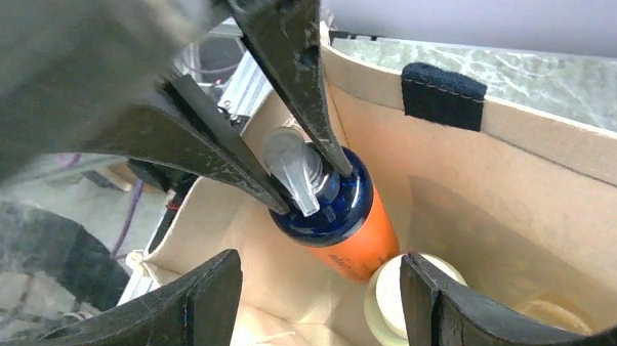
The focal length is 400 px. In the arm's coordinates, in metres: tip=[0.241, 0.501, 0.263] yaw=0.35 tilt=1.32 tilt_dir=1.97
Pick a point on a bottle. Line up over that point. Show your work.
Bottle: at (338, 218)
Going straight down, the gripper lands at: (366, 315)
Error right in the picture ≈ -0.001 m
Error up in the picture ≈ 0.028 m
Picture right, in the arm's axes = (cos(yaw), sin(yaw)) = (cos(0.35), sin(0.35)) = (0.939, 0.343)
Picture up, in the arm's axes = (-sin(yaw), cos(yaw)) = (-0.343, 0.939)
Move = error right * picture right + error up * picture up = -0.001 * (0.939, 0.343) + 0.028 * (-0.343, 0.939) = (-0.011, 0.026) m
New position = tip + move = (0.241, 0.501) + (-0.011, 0.026) = (0.230, 0.527) m
Distance to move = sqrt((-0.011)^2 + 0.026^2) = 0.028 m
Lined up before the move (within 0.02 m)? 0.028 >= 0.02, so no
